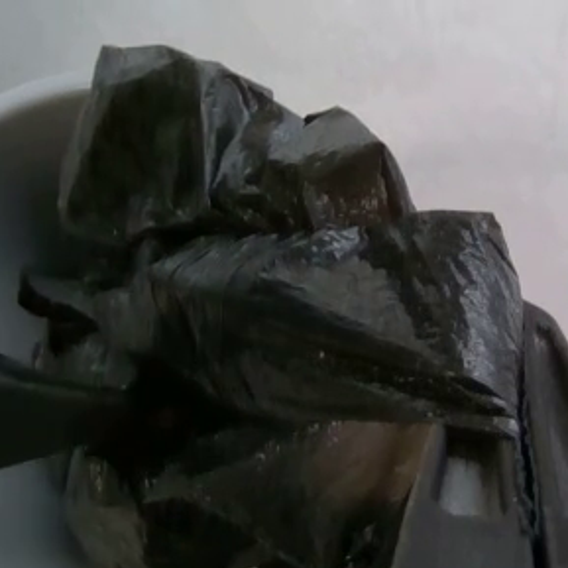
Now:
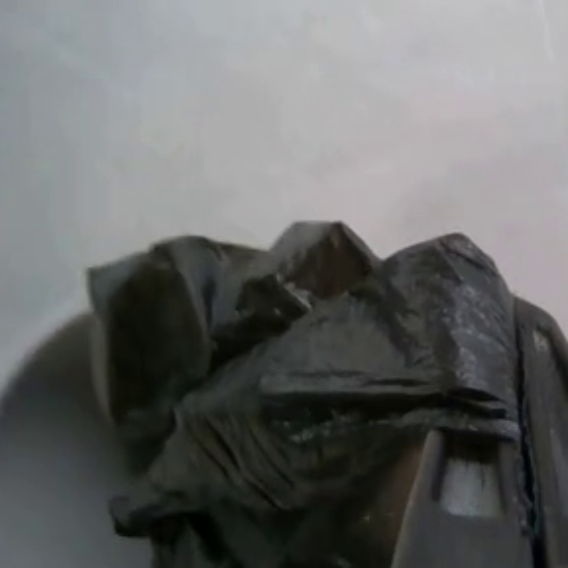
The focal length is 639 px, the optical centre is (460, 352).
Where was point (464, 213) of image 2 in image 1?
[466, 178]
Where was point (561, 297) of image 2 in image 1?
[538, 280]
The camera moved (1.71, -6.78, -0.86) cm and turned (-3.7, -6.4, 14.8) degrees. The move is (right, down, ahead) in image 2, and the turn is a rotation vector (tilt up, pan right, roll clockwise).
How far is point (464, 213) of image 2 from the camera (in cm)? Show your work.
In image 1: (466, 178)
Lens distortion: small
With the camera's turn undone = (466, 178) rotated by (3.7, 6.4, -14.8) degrees = (487, 128)
Shift in y = 128 − 213 = -85 px
Pixels from centre = 128 − 352 = -224 px
Depth = (focal length × move down − pixels from centre × move ahead) / shift = (639 × (-6.78) − (-224) × (-0.86)) / (-85) = (-4332.42 − 192.64) / (-85) = -4525.06 / (-85) = 53.2 cm
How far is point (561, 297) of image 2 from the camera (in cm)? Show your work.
In image 1: (538, 280)
Lens distortion: small
With the camera's turn undone = (538, 280) rotated by (3.7, 6.4, -14.8) degrees = (585, 209)
Shift in y = 209 − 297 = -88 px
Pixels from centre = 209 − 352 = -143 px
Depth = (focal length × move down − pixels from centre × move ahead) / shift = (639 × (-6.78) − (-143) × (-0.86)) / (-88) = (-4332.42 − 122.98) / (-88) = -4455.4 / (-88) = 50.6 cm
